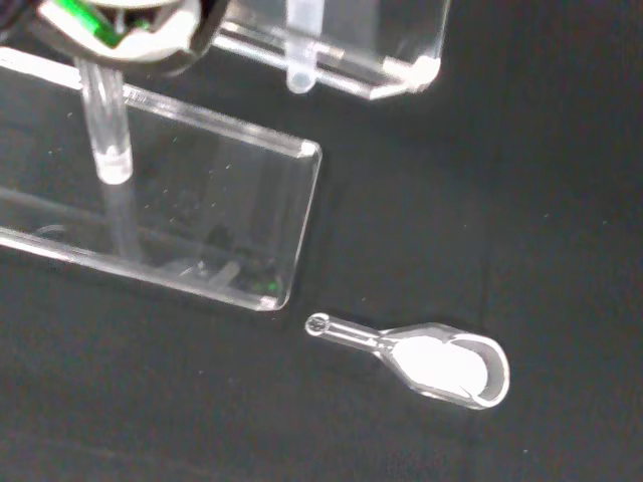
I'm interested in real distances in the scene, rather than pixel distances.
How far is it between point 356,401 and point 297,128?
15.3cm

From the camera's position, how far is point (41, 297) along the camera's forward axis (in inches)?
11.20

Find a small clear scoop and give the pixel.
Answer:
(433, 358)

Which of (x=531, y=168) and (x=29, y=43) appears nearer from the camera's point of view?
(x=29, y=43)

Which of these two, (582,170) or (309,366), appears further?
(582,170)

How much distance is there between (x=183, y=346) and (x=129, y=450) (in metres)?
0.05

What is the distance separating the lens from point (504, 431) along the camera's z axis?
318 mm

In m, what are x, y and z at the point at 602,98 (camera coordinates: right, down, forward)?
(0.184, -0.095, 0.411)

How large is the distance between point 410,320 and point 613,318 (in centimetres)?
12.5

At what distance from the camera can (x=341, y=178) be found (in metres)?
0.34

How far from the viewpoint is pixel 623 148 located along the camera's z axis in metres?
0.40

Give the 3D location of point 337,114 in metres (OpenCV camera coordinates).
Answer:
(0.007, -0.074, 0.357)

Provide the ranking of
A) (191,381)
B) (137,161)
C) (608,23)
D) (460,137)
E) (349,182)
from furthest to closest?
(608,23) → (460,137) → (349,182) → (137,161) → (191,381)

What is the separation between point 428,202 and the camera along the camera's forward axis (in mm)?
352

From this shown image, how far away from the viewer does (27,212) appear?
29.6 centimetres

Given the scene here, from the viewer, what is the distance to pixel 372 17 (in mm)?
145

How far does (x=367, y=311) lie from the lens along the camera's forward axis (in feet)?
1.05
